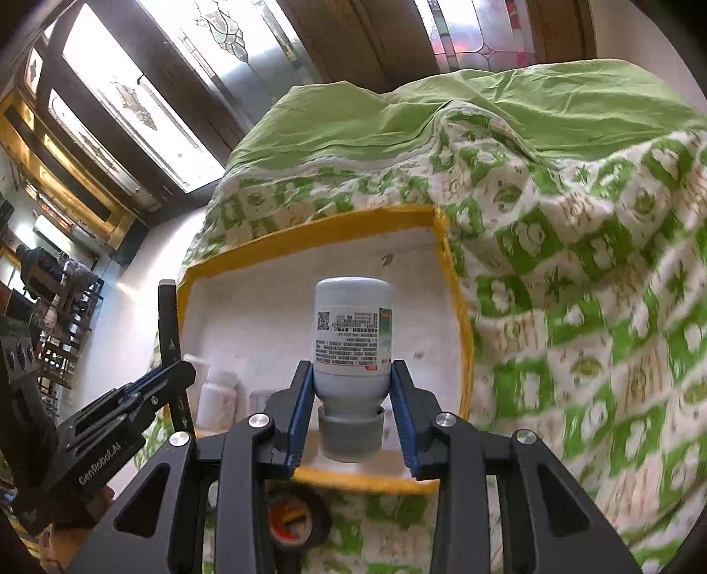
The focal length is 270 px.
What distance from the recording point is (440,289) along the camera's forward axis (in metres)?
0.20

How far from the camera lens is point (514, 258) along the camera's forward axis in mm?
164

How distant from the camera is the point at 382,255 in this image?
23.1 centimetres

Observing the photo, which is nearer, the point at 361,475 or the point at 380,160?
the point at 361,475

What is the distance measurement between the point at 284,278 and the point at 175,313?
0.398 feet

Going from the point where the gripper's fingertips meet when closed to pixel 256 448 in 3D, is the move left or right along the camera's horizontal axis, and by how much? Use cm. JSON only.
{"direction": "left", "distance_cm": 2.9}

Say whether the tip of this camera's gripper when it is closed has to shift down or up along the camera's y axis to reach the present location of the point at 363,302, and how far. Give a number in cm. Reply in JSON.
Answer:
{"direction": "up", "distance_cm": 3.4}

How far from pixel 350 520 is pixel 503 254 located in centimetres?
22.4

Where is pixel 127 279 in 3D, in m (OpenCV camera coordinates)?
(-2.036, -0.163, 1.822)

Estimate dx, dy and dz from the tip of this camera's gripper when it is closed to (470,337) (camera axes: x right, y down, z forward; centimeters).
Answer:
(6.6, -1.4, 1.3)

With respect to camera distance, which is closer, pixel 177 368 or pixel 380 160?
pixel 177 368

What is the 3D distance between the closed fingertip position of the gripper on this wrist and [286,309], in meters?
0.14

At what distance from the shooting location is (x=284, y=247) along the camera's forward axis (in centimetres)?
24.7

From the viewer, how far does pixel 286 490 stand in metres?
0.17

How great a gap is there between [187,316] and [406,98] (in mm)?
422

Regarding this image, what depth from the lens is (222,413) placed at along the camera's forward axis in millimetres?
206

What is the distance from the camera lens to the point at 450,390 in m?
0.17

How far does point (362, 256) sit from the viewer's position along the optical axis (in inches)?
9.27

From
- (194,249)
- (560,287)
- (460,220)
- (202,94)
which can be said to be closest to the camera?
(560,287)

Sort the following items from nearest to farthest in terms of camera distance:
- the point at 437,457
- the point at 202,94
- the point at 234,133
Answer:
1. the point at 437,457
2. the point at 202,94
3. the point at 234,133

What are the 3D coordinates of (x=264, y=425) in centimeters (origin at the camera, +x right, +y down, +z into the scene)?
(-2.7, 3.9, 7.3)

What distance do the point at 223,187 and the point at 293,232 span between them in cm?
15.9

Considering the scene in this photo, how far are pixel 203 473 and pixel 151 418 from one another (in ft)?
0.27

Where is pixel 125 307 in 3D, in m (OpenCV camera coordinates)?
(-1.783, 0.080, 1.582)

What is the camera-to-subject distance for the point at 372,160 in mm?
295

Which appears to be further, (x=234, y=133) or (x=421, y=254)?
(x=234, y=133)

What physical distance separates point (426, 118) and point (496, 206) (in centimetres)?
16.7
